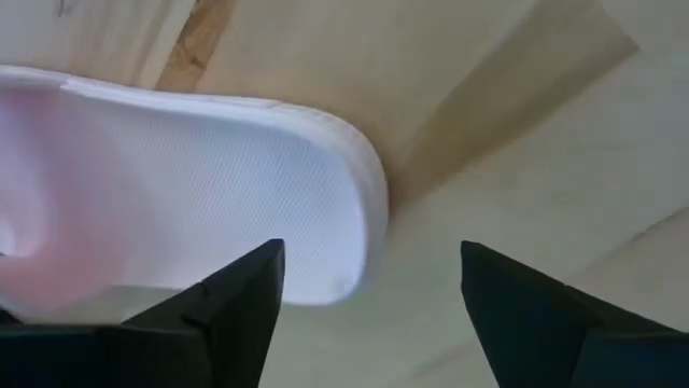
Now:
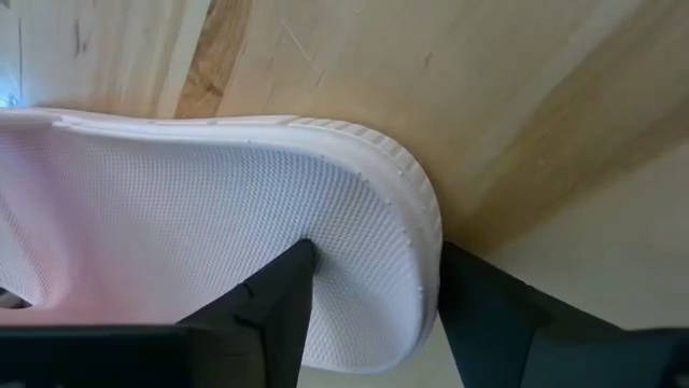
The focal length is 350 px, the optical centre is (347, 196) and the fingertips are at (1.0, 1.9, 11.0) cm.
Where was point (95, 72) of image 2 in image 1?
[79, 36]
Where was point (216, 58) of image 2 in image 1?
[202, 37]
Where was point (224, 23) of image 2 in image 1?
[211, 9]
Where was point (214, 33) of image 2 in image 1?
[202, 16]
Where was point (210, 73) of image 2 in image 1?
[195, 49]
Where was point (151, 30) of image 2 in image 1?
[139, 6]
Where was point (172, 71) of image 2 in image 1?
[159, 44]
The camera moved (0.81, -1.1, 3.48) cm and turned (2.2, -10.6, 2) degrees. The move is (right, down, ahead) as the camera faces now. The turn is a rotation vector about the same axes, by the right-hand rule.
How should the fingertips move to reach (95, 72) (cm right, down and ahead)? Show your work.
Match in image 1: (79, 36)
Lens distortion: small
Corrected for the turn = (79, 36) rotated by (-2.2, 10.6, -2) degrees = (169, 76)
Parallax in x = 169 - 95 = 74 px
Pixels from centre = 169 - 347 = -178 px
Depth = (focal length · move right - pixels from centre · move ahead) / parallax = (350 · 0.81 - (-178) · 3.48) / 74 = (283.5 - (-619.44)) / 74 = 902.94 / 74 = 12.2 cm
Right of the camera = (x - centre x) · depth / focal length = (95 - 347) · 12.2 / 350 = -8.8 cm
Down from the camera = (y - centre y) · depth / focal length = (72 - 196) · 12.2 / 350 = -4.3 cm
From the fingertips = (right, down, depth) - fingertips = (-8.8, -4.3, 12.2) - (1.0, 1.9, 11.0) = (-9.8, -6.2, 1.2) cm
Is that point where the fingertips would close? no
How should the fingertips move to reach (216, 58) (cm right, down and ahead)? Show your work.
Match in image 1: (202, 37)
Lens distortion: small
Corrected for the turn = (202, 37) rotated by (-2.2, 10.6, -2) degrees = (270, 65)
Parallax in x = 270 - 216 = 54 px
Pixels from centre = 270 - 347 = -77 px
Depth = (focal length · move right - pixels from centre · move ahead) / parallax = (350 · 0.81 - (-77) · 3.48) / 54 = (283.5 - (-267.96)) / 54 = 551.46 / 54 = 10.2 cm
Right of the camera = (x - centre x) · depth / focal length = (216 - 347) · 10.2 / 350 = -3.8 cm
Down from the camera = (y - centre y) · depth / focal length = (58 - 196) · 10.2 / 350 = -4.0 cm
From the fingertips = (right, down, depth) - fingertips = (-3.8, -4.0, 10.2) - (1.0, 1.9, 11.0) = (-4.8, -5.9, -0.8) cm
Is that point where the fingertips would close? no
